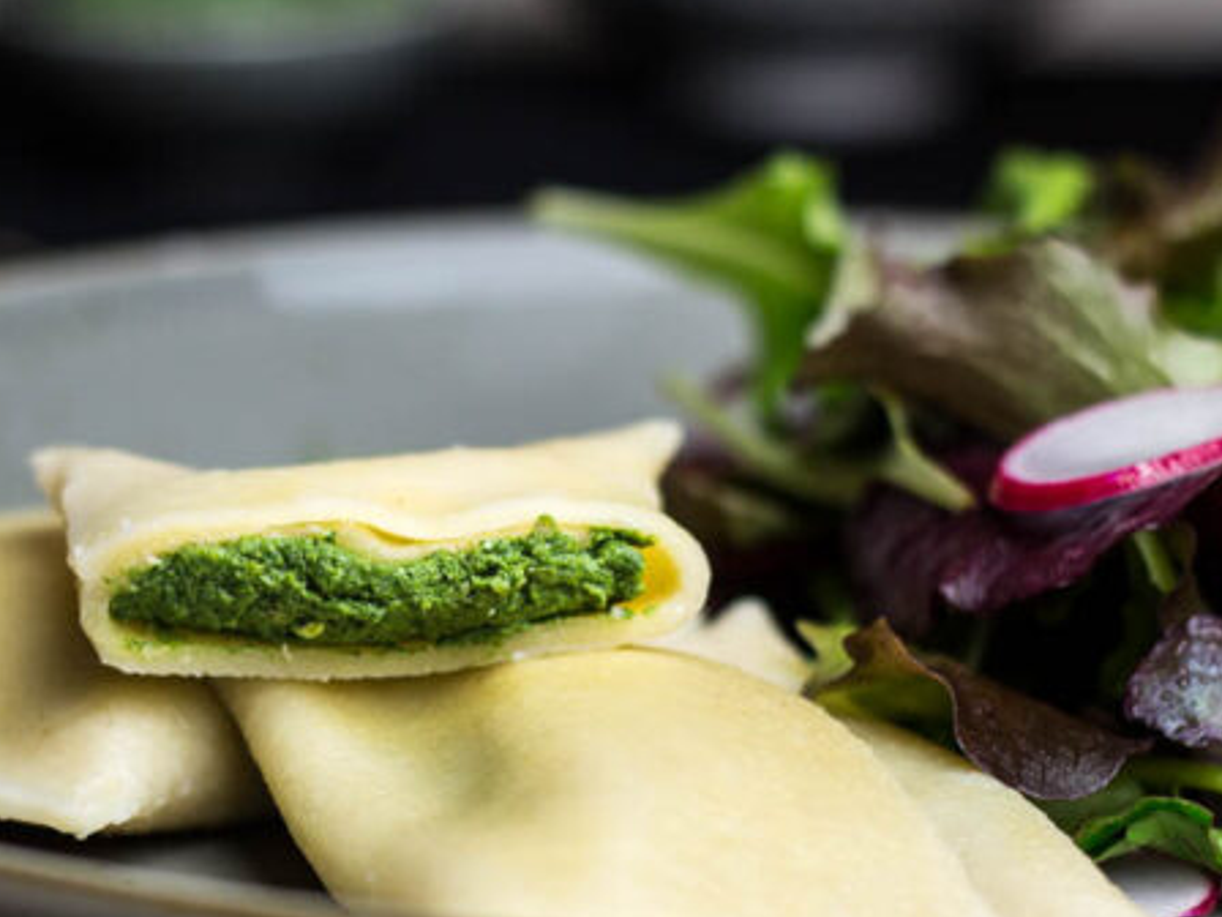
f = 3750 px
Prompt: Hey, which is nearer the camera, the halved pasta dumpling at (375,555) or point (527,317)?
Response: The halved pasta dumpling at (375,555) is closer.

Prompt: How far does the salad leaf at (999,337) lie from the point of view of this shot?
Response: Somewhere near 0.463 m.

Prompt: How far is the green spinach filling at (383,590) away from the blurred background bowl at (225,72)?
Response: 0.529 m

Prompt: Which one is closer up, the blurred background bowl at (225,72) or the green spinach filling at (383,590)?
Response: The green spinach filling is closest.

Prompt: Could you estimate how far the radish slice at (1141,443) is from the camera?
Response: I'd say 0.428 m.

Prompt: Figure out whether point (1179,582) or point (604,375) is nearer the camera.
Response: Point (1179,582), it seems.

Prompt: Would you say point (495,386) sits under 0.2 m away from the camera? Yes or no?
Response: No.

